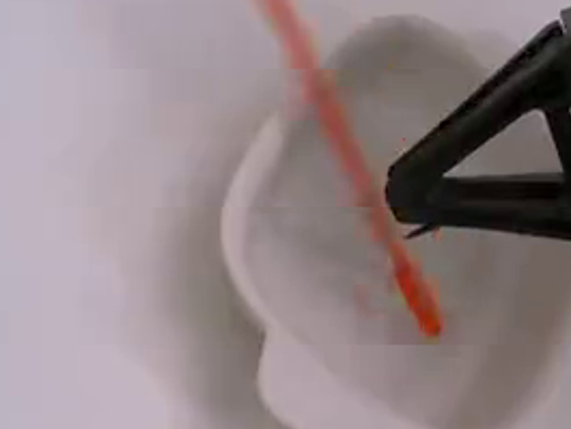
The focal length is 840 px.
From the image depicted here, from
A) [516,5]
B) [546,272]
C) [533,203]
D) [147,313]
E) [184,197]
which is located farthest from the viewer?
[516,5]

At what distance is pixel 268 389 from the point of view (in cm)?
25.7

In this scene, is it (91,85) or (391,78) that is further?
(391,78)

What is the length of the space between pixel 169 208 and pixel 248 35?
10.5 centimetres

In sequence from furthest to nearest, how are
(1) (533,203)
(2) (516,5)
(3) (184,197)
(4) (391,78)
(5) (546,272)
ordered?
1. (2) (516,5)
2. (4) (391,78)
3. (5) (546,272)
4. (3) (184,197)
5. (1) (533,203)

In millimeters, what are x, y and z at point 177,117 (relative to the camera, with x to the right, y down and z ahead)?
(-42, -38, 352)

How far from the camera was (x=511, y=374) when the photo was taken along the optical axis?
12.83 inches

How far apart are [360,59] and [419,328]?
0.118 meters

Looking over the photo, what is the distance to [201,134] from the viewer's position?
1.157 feet

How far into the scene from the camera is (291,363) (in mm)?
266

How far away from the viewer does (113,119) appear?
0.338 m

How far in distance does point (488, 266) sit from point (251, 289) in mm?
146

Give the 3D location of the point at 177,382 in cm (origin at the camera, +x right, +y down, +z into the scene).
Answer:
(-3.6, 5.8, 29.3)

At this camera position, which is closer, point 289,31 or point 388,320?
point 388,320

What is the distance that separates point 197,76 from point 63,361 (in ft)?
0.461

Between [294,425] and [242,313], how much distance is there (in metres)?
0.071

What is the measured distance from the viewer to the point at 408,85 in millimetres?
397

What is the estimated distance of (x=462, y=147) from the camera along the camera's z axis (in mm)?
278

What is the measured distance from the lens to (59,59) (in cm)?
34.2

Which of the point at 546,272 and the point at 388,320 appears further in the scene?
the point at 546,272

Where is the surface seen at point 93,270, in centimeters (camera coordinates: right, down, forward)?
(-6.5, 2.0, 30.2)

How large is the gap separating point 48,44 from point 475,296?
0.662 ft

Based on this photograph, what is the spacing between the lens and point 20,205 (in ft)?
0.996
